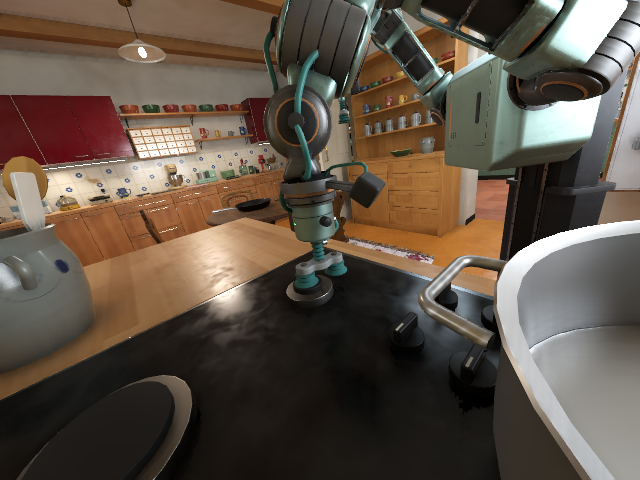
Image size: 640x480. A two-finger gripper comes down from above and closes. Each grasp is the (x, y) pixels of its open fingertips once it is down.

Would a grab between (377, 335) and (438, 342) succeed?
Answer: Yes

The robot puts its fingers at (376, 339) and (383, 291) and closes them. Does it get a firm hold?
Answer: No

